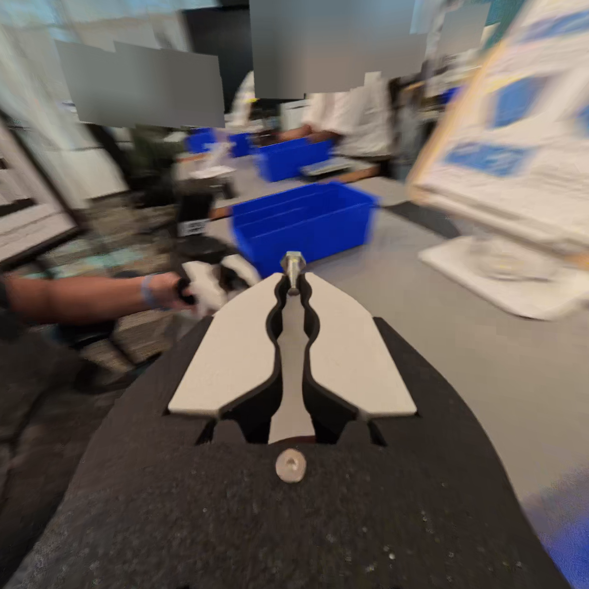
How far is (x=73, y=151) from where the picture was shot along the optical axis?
3922mm

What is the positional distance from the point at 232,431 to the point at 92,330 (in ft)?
1.904

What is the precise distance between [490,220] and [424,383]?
36.1cm

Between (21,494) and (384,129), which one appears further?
(384,129)

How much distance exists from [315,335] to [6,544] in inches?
14.83

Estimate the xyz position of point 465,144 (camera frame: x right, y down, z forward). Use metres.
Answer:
(0.266, -0.233, 0.383)

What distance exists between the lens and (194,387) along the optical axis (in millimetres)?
68

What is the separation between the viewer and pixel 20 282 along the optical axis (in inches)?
16.24

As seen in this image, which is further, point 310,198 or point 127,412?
point 310,198

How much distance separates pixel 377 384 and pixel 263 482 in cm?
3.9

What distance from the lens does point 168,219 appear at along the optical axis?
2.876 m

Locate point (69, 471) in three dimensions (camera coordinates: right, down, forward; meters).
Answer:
(-0.259, 0.204, 0.285)

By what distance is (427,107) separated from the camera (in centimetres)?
122.3

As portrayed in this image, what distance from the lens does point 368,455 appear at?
0.167 feet

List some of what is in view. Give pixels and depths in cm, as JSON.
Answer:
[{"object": "silver hex-head bolt", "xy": [292, 268], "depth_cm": 13.7}]

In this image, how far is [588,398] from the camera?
268mm

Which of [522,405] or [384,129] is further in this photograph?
[384,129]

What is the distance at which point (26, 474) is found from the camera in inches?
10.52
